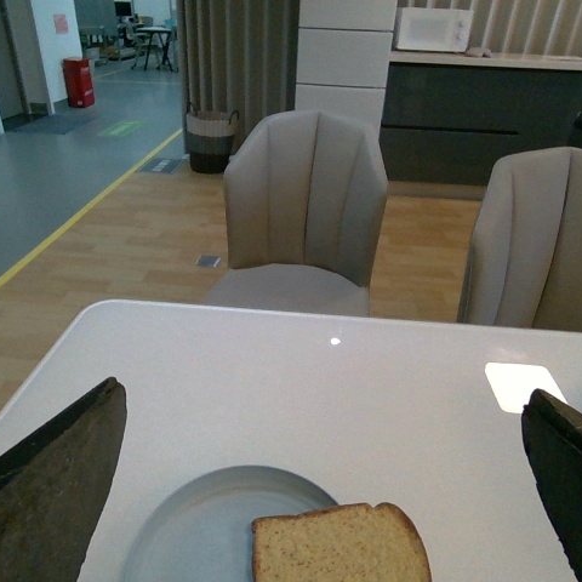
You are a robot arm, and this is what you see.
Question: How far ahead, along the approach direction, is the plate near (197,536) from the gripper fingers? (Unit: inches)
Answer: 7.7in

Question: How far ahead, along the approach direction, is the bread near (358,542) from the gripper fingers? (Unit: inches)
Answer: 6.6in

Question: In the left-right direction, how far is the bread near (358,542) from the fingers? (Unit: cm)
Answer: right: 5.8cm

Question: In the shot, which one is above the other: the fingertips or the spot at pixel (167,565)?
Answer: the fingertips

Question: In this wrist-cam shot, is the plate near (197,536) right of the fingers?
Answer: no

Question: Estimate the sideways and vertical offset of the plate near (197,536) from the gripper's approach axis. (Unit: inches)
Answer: left: 3.3in, down: 13.4in

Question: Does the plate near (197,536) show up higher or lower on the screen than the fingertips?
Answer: lower

